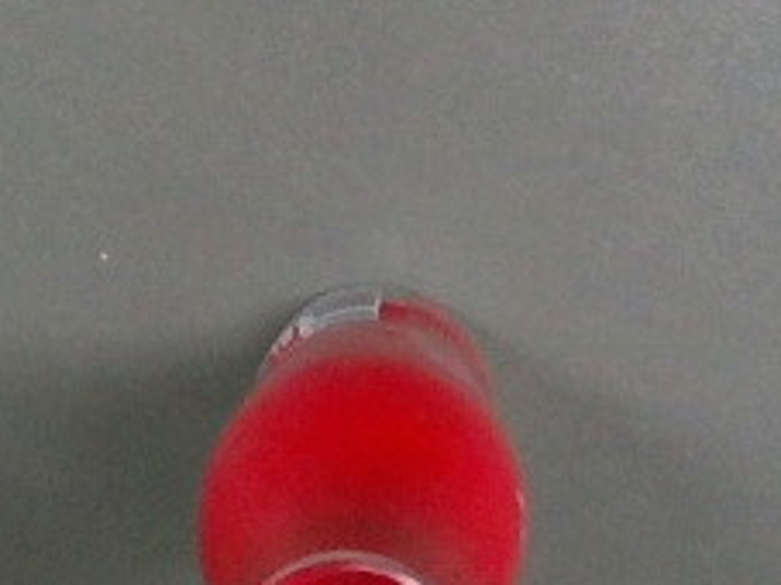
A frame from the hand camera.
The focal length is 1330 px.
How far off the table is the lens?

roughly 314 millimeters

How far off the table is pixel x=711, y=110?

roughly 0 millimeters

